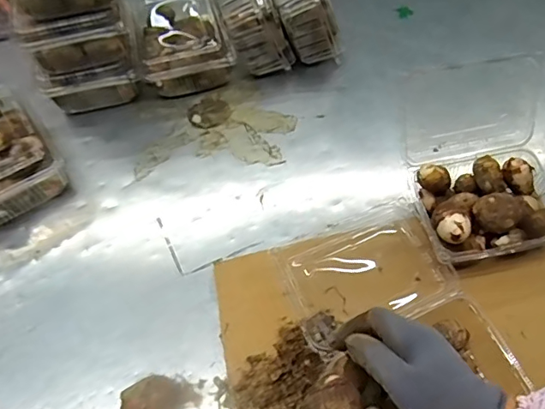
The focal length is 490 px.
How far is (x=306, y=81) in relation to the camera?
2.481ft

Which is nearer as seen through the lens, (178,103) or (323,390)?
(323,390)

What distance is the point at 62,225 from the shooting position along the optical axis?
0.651 metres

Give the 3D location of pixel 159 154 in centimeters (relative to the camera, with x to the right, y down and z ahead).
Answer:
(-14.4, -6.8, 69.3)

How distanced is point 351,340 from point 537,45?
648 mm

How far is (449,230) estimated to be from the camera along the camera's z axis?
1.632 ft

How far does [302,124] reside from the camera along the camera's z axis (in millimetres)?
695

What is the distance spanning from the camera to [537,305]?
20.05 inches

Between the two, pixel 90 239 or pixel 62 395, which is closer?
pixel 62 395

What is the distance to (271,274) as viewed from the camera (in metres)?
0.562

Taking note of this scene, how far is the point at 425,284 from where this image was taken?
538 millimetres

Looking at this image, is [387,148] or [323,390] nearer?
[323,390]

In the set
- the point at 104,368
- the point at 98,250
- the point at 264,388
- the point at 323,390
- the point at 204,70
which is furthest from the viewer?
the point at 204,70

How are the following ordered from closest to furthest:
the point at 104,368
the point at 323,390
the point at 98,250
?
the point at 323,390, the point at 104,368, the point at 98,250

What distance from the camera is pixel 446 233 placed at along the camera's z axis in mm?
499

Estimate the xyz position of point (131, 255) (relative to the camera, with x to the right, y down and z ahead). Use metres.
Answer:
(-0.156, 0.058, 0.615)

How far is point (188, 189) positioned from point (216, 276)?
13.6cm

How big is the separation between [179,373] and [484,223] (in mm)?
359

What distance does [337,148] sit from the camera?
0.668 metres

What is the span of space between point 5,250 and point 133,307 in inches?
6.86

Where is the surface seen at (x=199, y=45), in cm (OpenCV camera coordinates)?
(-9.6, -22.0, 69.5)

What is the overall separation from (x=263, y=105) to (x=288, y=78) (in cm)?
7.3

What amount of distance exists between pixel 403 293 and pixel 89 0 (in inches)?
19.72
